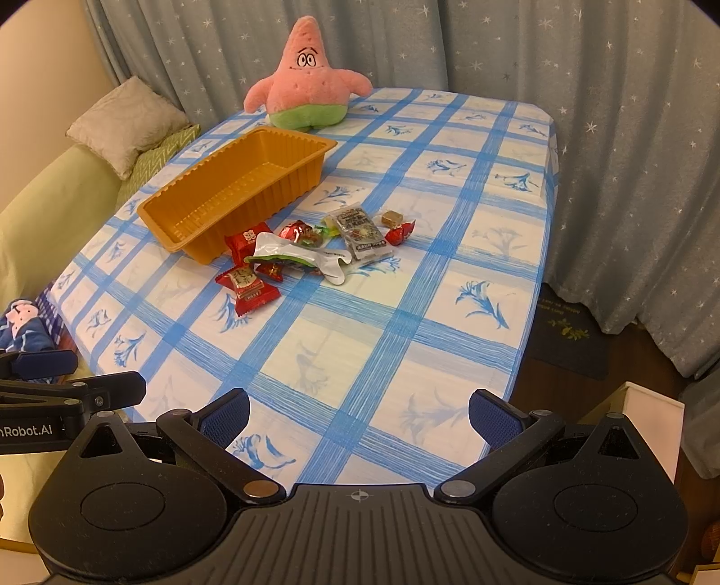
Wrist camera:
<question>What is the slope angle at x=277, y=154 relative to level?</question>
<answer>74 deg</answer>
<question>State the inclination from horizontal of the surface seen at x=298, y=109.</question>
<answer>86 deg</answer>
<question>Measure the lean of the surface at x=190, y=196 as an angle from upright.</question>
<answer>15 deg</answer>
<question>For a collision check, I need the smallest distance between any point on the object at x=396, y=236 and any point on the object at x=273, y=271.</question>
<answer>5 inches</answer>
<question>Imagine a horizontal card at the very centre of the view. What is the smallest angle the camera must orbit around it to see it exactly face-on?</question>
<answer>40 deg</answer>
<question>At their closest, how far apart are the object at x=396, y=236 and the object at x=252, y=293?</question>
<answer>5 inches</answer>
